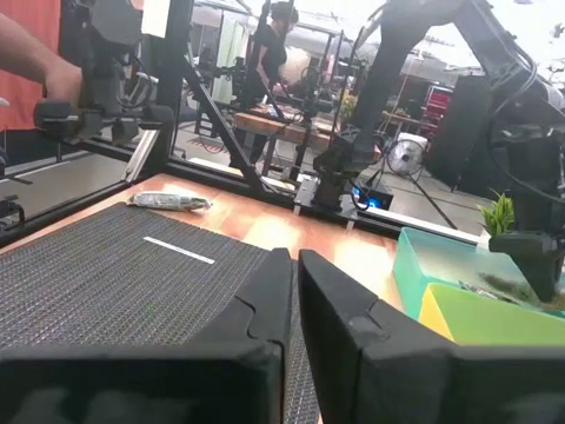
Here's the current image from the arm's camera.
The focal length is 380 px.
<question>Give the depth of the surface at (445, 329) relative to the camera.</question>
<answer>14in</answer>
<question>Let me know the depth of the surface at (106, 217).</question>
<answer>21in</answer>
<question>Q: distance between the surface at (106, 217) and the surface at (494, 75)?</question>
<answer>23in</answer>
<question>How far into the scene is the surface at (132, 292), counting from the camera?</question>
<answer>15in</answer>
<question>Which has more distance from the camera: the surface at (280, 318) or the surface at (494, 75)?</question>
<answer>The surface at (494, 75)</answer>
<question>How far is the surface at (73, 250) from me, looking through this camera?</question>
<answer>17in</answer>
